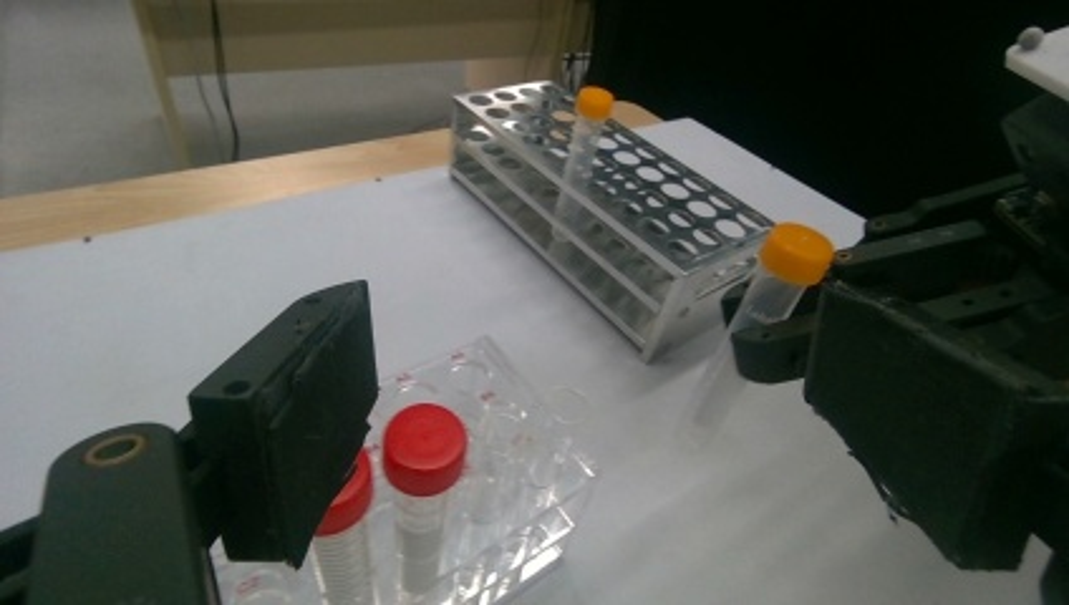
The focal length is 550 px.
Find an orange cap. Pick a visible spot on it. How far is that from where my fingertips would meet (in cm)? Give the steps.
Where the fingertips would meet: pixel (584, 333), depth ≈ 11.2 cm
Orange cap: pixel (795, 255), depth ≈ 16.9 cm
Forward = object depth - fingertip depth = 16.9 - 11.2 = 5.7 cm
Right of the fingertips ≈ 7.1 cm
Down from the fingertips ≈ -2.1 cm
Distance = √(forward² + right² + down²) = √(5.7² + 7.1² + (-2.1)²) = 9.3 cm
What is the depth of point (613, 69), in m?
1.490
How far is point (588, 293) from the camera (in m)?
0.366
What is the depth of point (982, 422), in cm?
6.2
